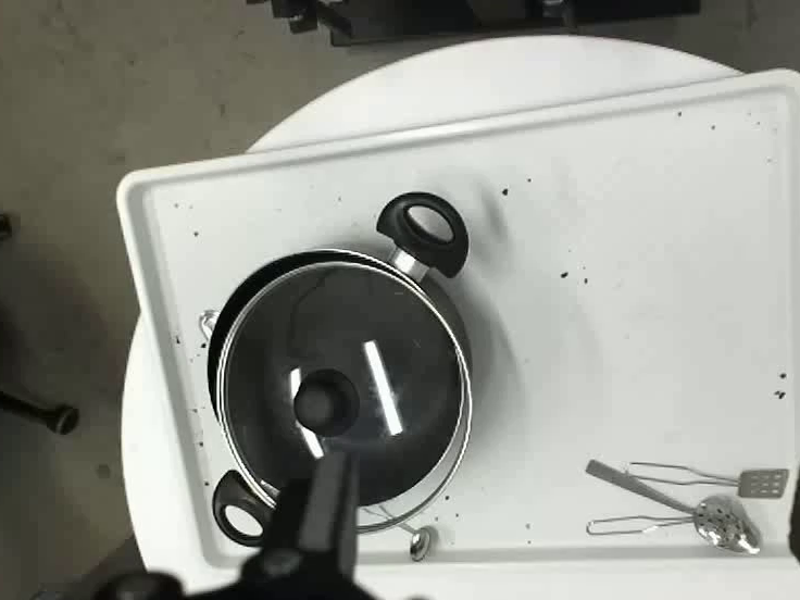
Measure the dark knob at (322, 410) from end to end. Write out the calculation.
True size: about 5.3 cm
Edge pixels: (312, 431), (341, 374)
Size in pixels = sqrt((341 - 312)^2 + (431 - 374)^2) = 64 px
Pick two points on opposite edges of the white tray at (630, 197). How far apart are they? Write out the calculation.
True size: about 44.2 cm
Edge pixels: (462, 122), (531, 560)
Size in pixels = sqrt((531 - 462)^2 + (560 - 122)^2) = 443 px
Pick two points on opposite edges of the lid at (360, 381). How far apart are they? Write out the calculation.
True size: about 23.7 cm
Edge pixels: (224, 357), (461, 399)
Size in pixels = sqrt((461 - 224)^2 + (399 - 357)^2) = 241 px
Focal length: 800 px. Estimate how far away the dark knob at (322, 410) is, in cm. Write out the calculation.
Distance from the camera = focal length * true size / size in pixels = 800 * 5.3 / 64 = 66.2 cm
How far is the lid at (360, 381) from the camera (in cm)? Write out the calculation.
Distance from the camera = focal length * true size / size in pixels = 800 * 23.7 / 241 = 78.7 cm
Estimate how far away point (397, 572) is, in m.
0.876
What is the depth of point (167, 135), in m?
1.688
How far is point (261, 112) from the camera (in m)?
1.629
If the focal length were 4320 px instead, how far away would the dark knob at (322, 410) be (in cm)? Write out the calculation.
Distance from the camera = focal length * true size / size in pixels = 4320 * 5.3 / 64 = 357.8 cm
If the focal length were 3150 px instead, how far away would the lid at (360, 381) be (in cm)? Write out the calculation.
Distance from the camera = focal length * true size / size in pixels = 3150 * 23.7 / 241 = 309.8 cm
